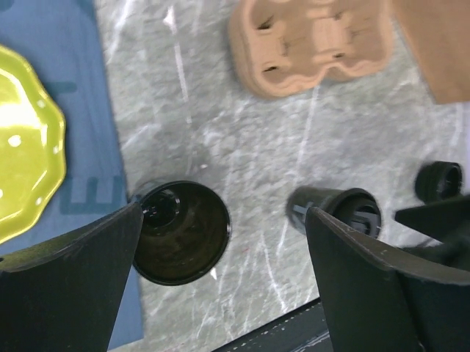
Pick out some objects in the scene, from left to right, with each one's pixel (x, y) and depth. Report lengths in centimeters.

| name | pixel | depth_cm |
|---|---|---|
| yellow-green plate | [33, 167] | 25.7 |
| blue cloth | [59, 39] | 25.7 |
| black cylindrical container | [186, 230] | 31.3 |
| black cylindrical container | [357, 208] | 31.8 |
| black cylindrical container | [437, 180] | 49.9 |
| brown cardboard sheet | [437, 32] | 43.0 |

